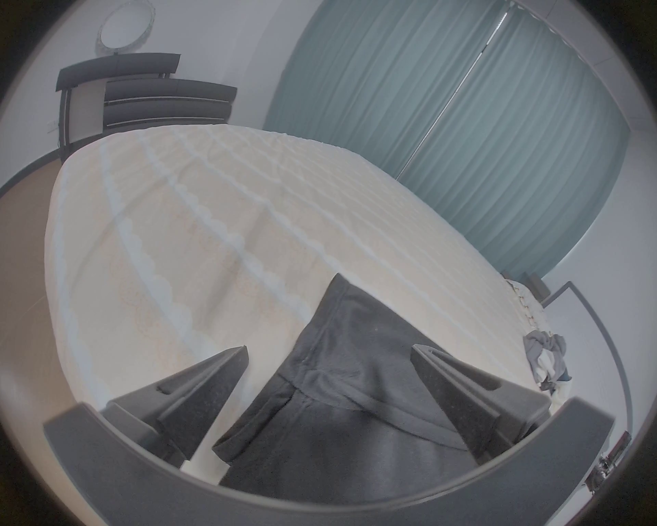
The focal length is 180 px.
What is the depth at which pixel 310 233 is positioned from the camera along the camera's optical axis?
0.23 m

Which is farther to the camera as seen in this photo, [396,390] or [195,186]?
[195,186]

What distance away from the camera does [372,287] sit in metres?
0.21

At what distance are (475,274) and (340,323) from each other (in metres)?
0.66

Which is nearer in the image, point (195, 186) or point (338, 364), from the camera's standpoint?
point (338, 364)

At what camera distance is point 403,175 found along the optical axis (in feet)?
4.36

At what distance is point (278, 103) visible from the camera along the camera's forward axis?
147.9 cm

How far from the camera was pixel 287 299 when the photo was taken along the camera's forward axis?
0.494 feet

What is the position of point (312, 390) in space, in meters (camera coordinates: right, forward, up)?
(-0.010, 0.096, -0.079)

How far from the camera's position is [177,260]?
4.64 inches

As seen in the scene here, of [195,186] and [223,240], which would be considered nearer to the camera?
[223,240]

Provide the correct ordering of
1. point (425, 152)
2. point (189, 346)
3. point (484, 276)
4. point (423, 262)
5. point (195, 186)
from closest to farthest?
point (189, 346) < point (195, 186) < point (423, 262) < point (484, 276) < point (425, 152)

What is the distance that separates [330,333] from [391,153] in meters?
1.61

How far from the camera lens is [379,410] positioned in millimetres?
101

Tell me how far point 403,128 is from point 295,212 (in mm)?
1525

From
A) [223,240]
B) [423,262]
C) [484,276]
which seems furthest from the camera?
[484,276]

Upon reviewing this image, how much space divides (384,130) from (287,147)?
48.52 inches

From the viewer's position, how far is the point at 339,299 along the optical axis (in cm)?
15.1

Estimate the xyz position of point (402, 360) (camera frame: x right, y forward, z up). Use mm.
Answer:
(66, 138, -86)

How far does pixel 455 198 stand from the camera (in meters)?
1.21

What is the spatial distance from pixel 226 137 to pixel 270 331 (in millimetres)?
438

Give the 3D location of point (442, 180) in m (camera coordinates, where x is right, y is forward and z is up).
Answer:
(0.929, 1.208, 0.665)

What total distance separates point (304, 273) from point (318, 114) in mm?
1873
